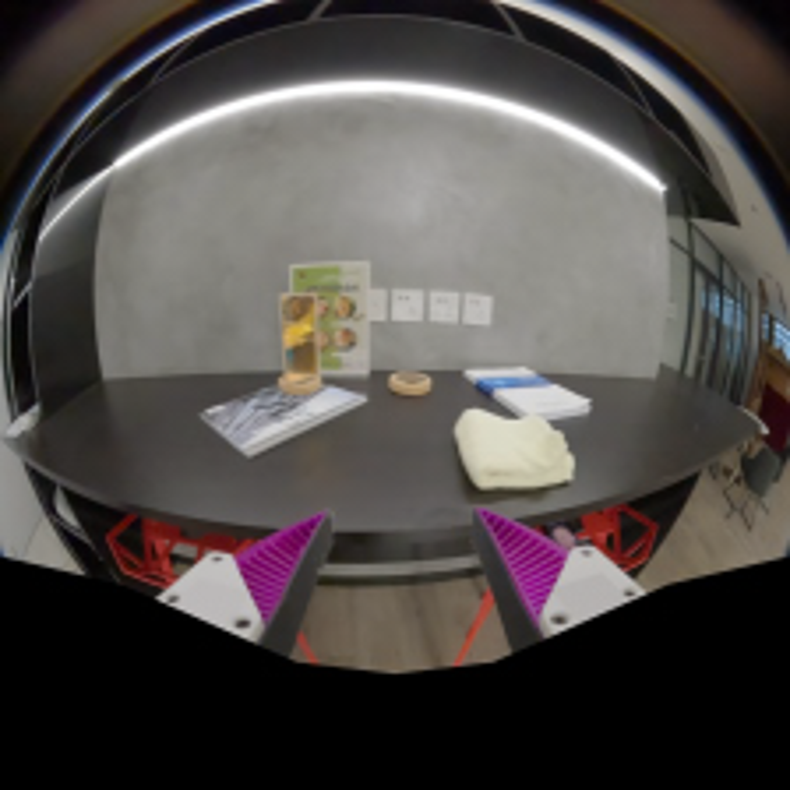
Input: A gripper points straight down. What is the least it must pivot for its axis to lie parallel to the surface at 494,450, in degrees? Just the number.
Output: 84
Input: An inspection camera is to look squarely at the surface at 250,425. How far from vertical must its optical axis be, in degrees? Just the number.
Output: 1
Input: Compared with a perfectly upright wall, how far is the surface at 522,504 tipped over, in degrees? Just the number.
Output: 90
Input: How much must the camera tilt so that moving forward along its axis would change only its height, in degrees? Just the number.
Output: 68
